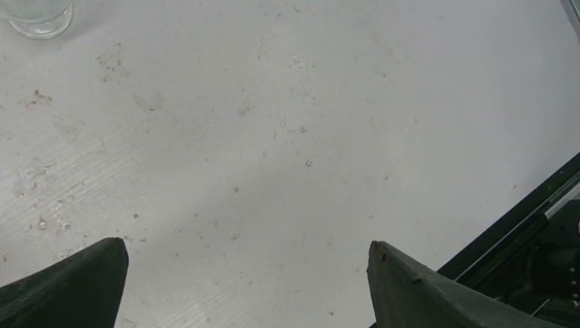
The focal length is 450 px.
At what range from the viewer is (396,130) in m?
0.489

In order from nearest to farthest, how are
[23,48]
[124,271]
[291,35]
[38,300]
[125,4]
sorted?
[38,300]
[124,271]
[23,48]
[125,4]
[291,35]

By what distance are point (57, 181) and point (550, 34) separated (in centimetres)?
58.8

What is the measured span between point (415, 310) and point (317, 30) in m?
0.403

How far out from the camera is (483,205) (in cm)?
52.0

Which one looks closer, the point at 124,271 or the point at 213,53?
the point at 124,271

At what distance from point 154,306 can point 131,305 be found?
2.0 centimetres

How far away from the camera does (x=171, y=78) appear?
0.410 meters

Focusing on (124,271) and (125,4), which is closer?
(124,271)

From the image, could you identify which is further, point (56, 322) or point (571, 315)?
point (571, 315)

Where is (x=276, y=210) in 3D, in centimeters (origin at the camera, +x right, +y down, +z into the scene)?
(-1.4, 4.6, 43.2)

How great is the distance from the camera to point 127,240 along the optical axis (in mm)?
380

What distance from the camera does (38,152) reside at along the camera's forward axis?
1.191ft

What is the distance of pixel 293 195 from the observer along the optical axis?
1.443ft

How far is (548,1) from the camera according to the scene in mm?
585

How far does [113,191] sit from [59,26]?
14.4cm

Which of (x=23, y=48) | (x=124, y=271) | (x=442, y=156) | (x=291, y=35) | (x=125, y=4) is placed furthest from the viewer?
(x=442, y=156)

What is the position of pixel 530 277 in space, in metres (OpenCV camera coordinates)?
(0.273, 0.130, 0.515)

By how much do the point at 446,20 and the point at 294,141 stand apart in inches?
9.32

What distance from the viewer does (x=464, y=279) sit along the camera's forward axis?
19.74 inches

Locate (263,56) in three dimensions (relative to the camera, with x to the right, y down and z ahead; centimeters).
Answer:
(-2.7, -10.5, 44.4)

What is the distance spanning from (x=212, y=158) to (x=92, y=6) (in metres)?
0.171

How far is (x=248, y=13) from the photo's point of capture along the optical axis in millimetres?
444
